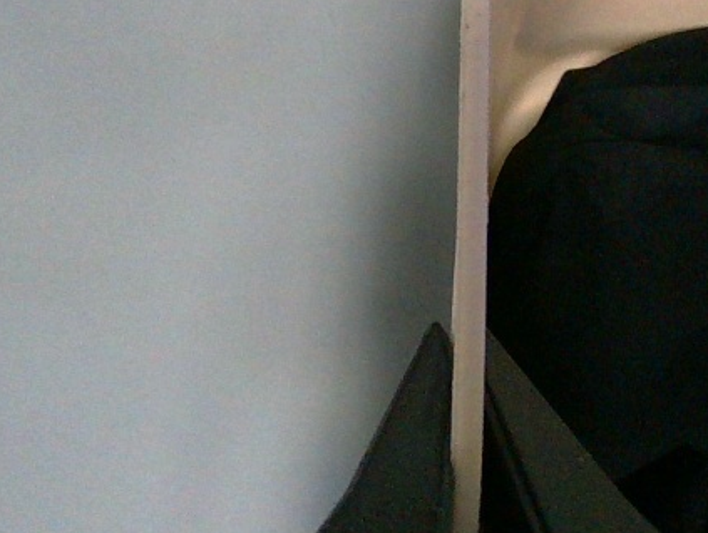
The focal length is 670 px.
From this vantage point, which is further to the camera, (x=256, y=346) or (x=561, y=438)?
(x=256, y=346)

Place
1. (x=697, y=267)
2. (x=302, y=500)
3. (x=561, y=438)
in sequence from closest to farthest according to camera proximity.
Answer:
(x=561, y=438) < (x=697, y=267) < (x=302, y=500)

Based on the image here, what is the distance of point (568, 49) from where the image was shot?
0.878ft

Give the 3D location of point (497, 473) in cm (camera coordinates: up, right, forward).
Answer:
(-2.3, 1.6, 7.5)

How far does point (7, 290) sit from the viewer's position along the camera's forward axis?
357mm

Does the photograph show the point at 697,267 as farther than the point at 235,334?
No

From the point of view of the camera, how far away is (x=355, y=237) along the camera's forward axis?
1.074 ft

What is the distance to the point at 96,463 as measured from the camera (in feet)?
1.12

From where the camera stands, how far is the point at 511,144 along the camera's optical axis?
0.27 m

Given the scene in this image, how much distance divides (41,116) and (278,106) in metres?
0.13

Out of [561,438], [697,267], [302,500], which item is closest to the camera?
[561,438]

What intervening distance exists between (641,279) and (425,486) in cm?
20.4

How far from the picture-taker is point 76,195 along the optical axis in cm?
35.3

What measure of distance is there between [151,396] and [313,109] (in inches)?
6.46

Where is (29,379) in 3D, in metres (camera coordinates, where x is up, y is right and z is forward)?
(-0.057, -0.166, 0.352)

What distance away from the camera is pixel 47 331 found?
352 mm

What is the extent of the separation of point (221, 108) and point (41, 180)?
4.13 inches

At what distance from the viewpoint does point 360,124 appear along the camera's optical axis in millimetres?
330

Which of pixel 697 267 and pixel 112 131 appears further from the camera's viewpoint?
pixel 112 131

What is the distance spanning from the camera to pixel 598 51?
0.881 ft

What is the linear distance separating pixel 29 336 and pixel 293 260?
0.474 feet

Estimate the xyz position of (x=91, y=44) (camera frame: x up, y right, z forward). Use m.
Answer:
(0.119, -0.141, 0.357)

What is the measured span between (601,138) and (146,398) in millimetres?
246
